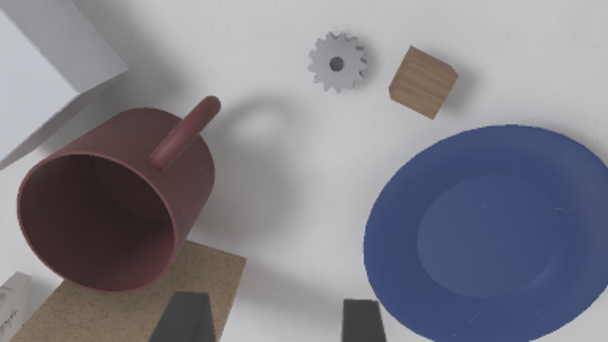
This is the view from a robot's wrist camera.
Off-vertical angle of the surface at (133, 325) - 0°
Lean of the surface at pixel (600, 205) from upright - 73°
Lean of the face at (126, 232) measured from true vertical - 1°
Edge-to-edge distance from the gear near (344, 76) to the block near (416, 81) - 16 millimetres
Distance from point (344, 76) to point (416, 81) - 40 millimetres
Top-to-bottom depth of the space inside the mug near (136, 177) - 76 millimetres
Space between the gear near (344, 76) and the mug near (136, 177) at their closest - 50 millimetres
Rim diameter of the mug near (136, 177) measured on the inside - 76 millimetres
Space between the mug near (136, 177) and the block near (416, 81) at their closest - 88 millimetres
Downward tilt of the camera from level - 67°
